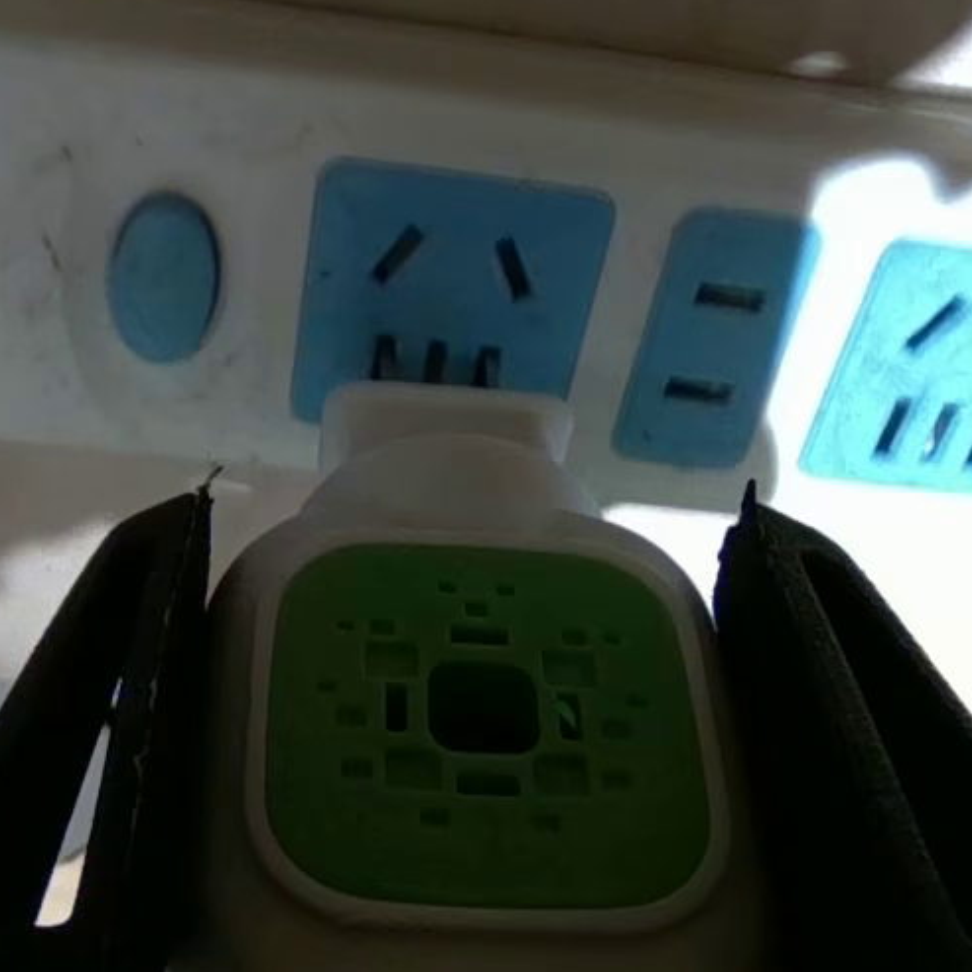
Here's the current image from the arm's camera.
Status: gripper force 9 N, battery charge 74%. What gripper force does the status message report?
The reported gripper force is 9 N.
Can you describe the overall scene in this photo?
A close view shows a white power strip with blue socket panels and a blue oval button on its left side. In front of it, a white plastic device with a green, perforated face sits between two black gripper fingers. Bright light falls on the right side, while the foreground is in shadow.
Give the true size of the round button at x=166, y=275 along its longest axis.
2.0 centimeters.
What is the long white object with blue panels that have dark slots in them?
It is a power strip with electrical sockets.
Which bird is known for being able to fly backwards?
The hummingbird
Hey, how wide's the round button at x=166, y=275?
1.3 centimeters.
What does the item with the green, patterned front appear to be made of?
It appears to be made of plastic.
